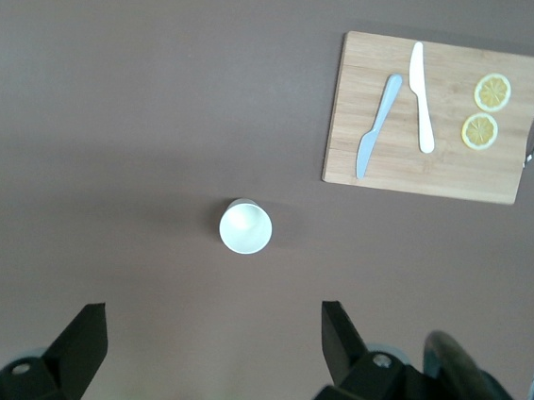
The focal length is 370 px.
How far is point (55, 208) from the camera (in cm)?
60.5
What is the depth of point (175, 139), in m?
0.592
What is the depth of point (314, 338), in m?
0.657
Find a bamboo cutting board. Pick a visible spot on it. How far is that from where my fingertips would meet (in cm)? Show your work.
Where the fingertips would meet: pixel (213, 308), depth: about 16.4 cm
Bamboo cutting board: pixel (457, 171), depth: about 60.3 cm
Forward = object depth - fingertip depth = 60.3 - 16.4 = 43.9 cm
Right of the fingertips: about 37.5 cm
Down from the fingertips: about -6.6 cm
Total distance = sqrt(forward^2 + right^2 + down^2) = sqrt(43.9^2 + 37.5^2 + (-6.6)^2) = 58.1 cm
